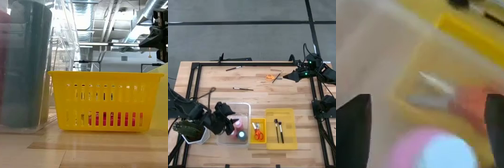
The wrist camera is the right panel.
| deeper object, the spot at pixel (497, 128) vs the spot at pixel (339, 78) | The spot at pixel (339, 78). |
| point-to-point distance the spot at pixel (435, 74)–the spot at pixel (497, 128) | 25 centimeters. |
| depth of the spot at pixel (492, 9) | 41 centimeters. |
| depth to the spot at pixel (435, 74) | 35 centimeters. |
| measured depth of the spot at pixel (491, 156) | 33 centimeters. |
| the spot at pixel (352, 16) camera range | 36 centimeters. |
| the spot at pixel (387, 131) camera depth | 32 centimeters. |
| direct distance the spot at pixel (339, 78)–the spot at pixel (491, 156) | 18 centimeters. |
